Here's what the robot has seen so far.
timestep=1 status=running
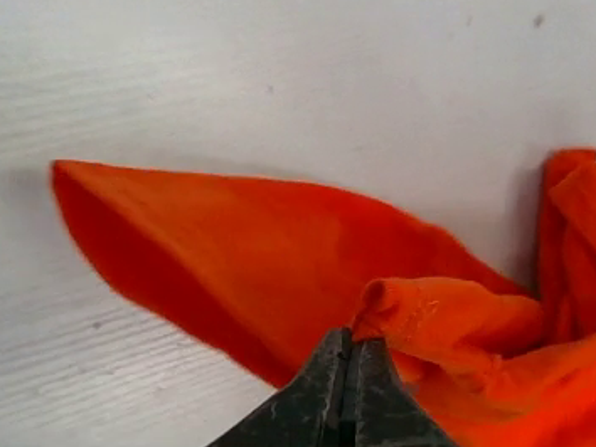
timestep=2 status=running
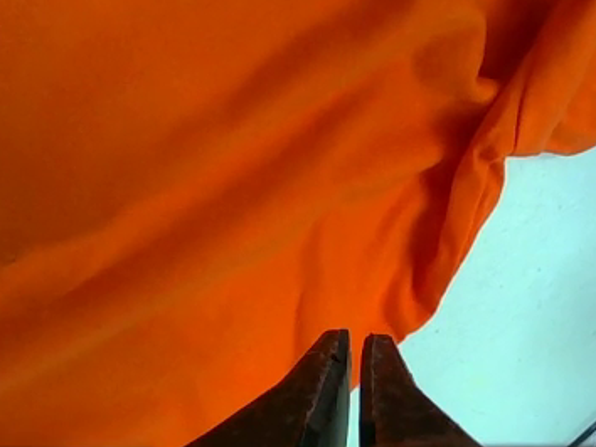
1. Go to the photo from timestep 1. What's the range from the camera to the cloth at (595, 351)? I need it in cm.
Roughly 27.5 centimeters from the viewpoint.
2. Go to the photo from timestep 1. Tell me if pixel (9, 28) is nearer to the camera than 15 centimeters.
No
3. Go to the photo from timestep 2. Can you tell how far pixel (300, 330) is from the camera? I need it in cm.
Close to 23.5 centimeters.
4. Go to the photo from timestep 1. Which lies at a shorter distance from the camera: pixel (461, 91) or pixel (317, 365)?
It's pixel (317, 365).
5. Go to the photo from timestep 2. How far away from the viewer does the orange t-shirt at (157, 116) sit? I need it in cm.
The camera is 17.4 centimeters from the orange t-shirt at (157, 116).
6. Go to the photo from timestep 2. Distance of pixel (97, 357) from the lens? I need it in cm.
I'd say 19.1 centimeters.
